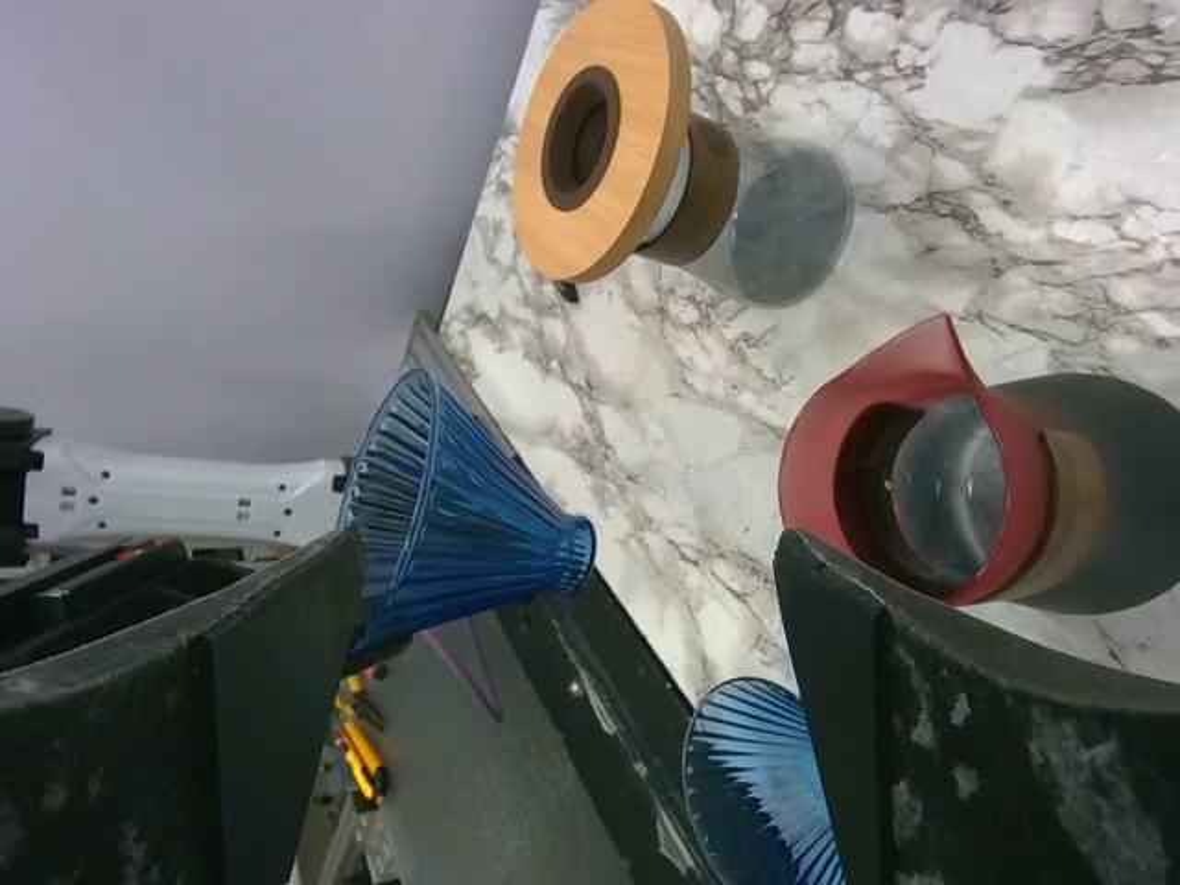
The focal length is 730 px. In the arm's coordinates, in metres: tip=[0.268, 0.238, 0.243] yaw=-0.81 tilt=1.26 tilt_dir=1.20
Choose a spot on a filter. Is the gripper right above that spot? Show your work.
Filter: pixel (461, 530)
Spot straight below the gripper: (1052, 546)
Gap right in the picture ≈ -0.082 m
Gap up in the picture ≈ 0.007 m
Picture right, in the arm's axes = (cos(yaw), sin(yaw)) = (cos(-0.81), sin(-0.81)) = (0.689, -0.724)
Picture up, in the arm's axes = (-sin(yaw), cos(yaw)) = (0.724, 0.689)
Move = gap right * picture right + gap up * picture up = -0.082 * (0.689, -0.724) + 0.007 * (0.724, 0.689) = (-0.051, 0.064) m
New position = tip + move = (0.268, 0.238) + (-0.051, 0.064) = (0.217, 0.302) m
Length of the move = sqrt((-0.051)^2 + 0.064^2) = 0.082 m
Lined up (within 0.02 m)? 0.082 >= 0.02, so no
